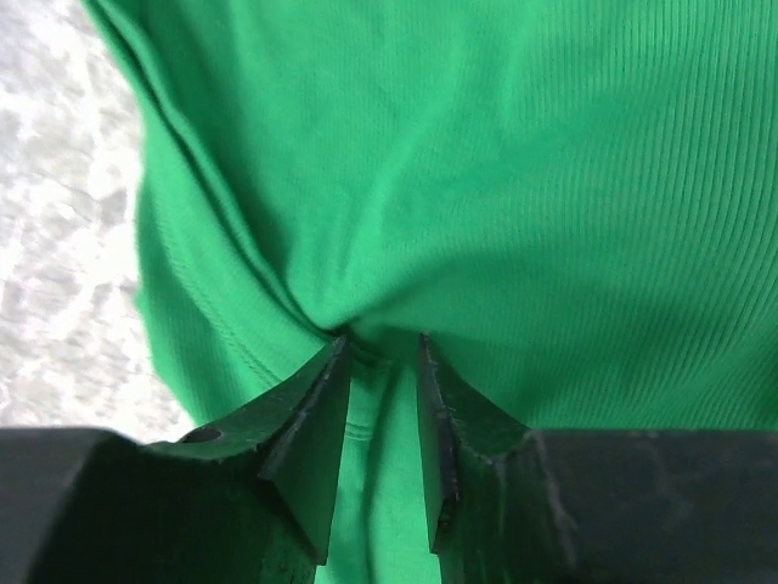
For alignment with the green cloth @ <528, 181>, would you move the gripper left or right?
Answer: right
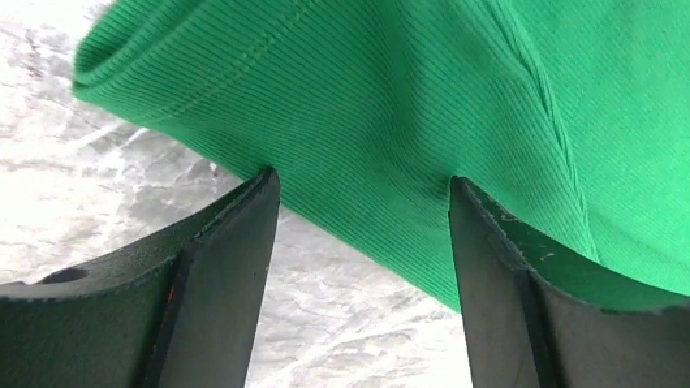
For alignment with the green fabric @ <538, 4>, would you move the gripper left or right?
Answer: right
